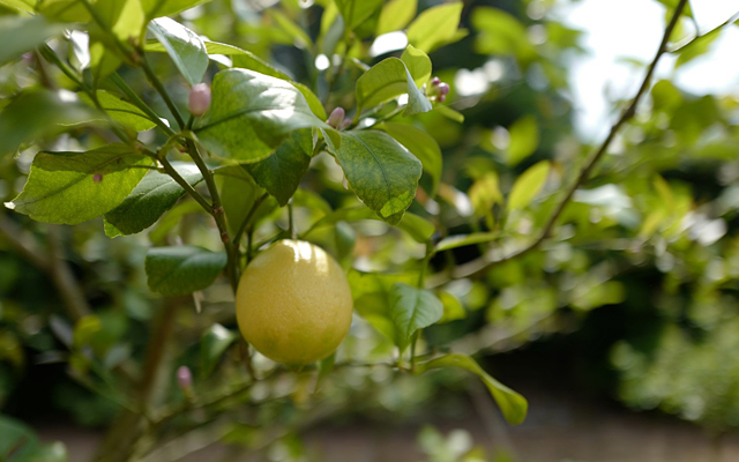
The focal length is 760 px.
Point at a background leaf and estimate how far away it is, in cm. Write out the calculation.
Location: (80, 184)
Edges: (6, 205), (150, 162)
Size in pixels = sqrt((150 - 6)^2 + (205 - 162)^2) = 150 px
Real size ≈ 7.8 cm
Depth = focal length * real size / size in pixels = 760 * 7.8 / 150 = 39.5 cm
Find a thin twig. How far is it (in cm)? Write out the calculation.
Location: (248, 217)
Edges: (233, 244), (265, 193)
Size in pixels = sqrt((265 - 233)^2 + (244 - 193)^2) = 60 px
Real size ≈ 3.4 cm
Depth = focal length * real size / size in pixels = 760 * 3.4 / 60 = 43.1 cm
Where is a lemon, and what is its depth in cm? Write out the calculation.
Location: (293, 303)
Edges: (284, 240), (301, 364)
Size in pixels = sqrt((301 - 284)^2 + (364 - 240)^2) = 125 px
Real size ≈ 7.1 cm
Depth = focal length * real size / size in pixels = 760 * 7.1 / 125 = 43.2 cm
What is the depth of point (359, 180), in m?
0.356
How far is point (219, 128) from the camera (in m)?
0.333
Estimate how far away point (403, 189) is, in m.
0.364
